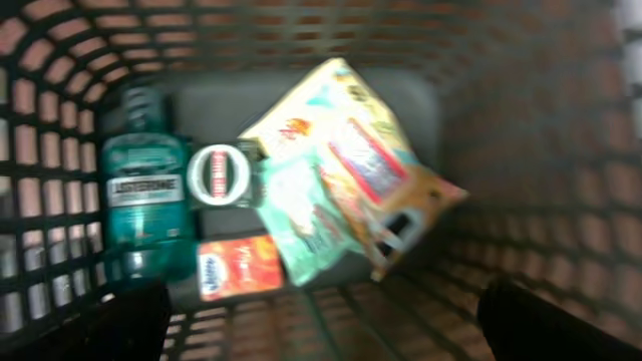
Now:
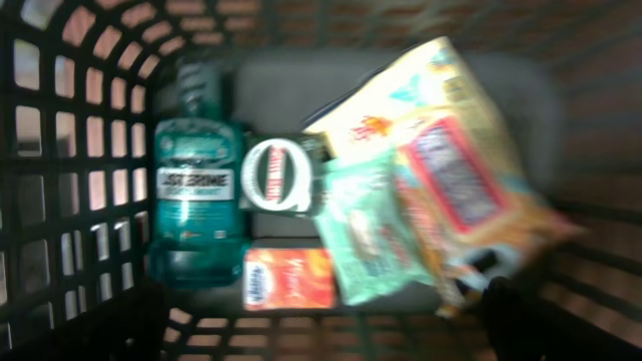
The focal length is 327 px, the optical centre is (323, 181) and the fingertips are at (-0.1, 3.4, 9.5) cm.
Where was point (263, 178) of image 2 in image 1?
[208, 178]
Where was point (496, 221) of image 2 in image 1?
[399, 189]
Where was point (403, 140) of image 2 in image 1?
[322, 137]
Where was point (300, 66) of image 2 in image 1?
[231, 86]
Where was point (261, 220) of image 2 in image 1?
[209, 219]
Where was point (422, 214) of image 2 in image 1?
[344, 193]
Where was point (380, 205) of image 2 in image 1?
[310, 190]
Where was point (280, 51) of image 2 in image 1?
[213, 74]
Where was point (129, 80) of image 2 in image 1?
[79, 104]
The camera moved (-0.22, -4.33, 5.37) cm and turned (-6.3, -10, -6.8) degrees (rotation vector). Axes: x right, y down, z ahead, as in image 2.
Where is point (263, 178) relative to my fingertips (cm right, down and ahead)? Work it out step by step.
Match in image 1: (208, 178)
Lens distortion: small
With the camera's turn undone = (208, 178) rotated by (6.3, 10, 6.8) degrees = (271, 133)
Parallax in y = 133 - 178 = -45 px
Pixels from centre = 133 - 181 = -48 px
Depth = (focal length * move down - pixels from centre * move ahead) / parallax = (327 * (-4.33) - (-48) * 5.37) / (-45) = (-1415.91 - (-257.76)) / (-45) = -1158.15 / (-45) = 25.7 cm
Right of the camera = (x - centre x) * depth / focal length = (263 - 323) * 25.7 / 327 = -4.7 cm
Down from the camera = (y - centre y) * depth / focal length = (178 - 181) * 25.7 / 327 = -0.2 cm
From the fingertips = (right, down, depth) - fingertips = (-4.7, -0.2, 25.7) - (-0.1, 3.4, 9.5) = (-4.6, -3.6, 16.2) cm
Between the fingers? no
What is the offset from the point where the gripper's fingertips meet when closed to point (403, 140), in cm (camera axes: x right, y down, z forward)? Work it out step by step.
Match in image 1: (322, 137)
Lens distortion: small
With the camera's turn undone = (322, 137) rotated by (6.3, 10, 6.8) degrees = (388, 102)
Parallax in y = 102 - 140 = -38 px
Pixels from centre = 102 - 181 = -79 px
Depth = (focal length * move down - pixels from centre * move ahead) / parallax = (327 * (-4.33) - (-79) * 5.37) / (-38) = (-1415.91 - (-424.23)) / (-38) = -991.68 / (-38) = 26.1 cm
Right of the camera = (x - centre x) * depth / focal length = (403 - 323) * 26.1 / 327 = 6.4 cm
Down from the camera = (y - centre y) * depth / focal length = (140 - 181) * 26.1 / 327 = -3.3 cm
From the fingertips = (right, down, depth) - fingertips = (6.4, -3.3, 26.1) - (-0.1, 3.4, 9.5) = (6.5, -6.7, 16.6) cm
Between the fingers? no
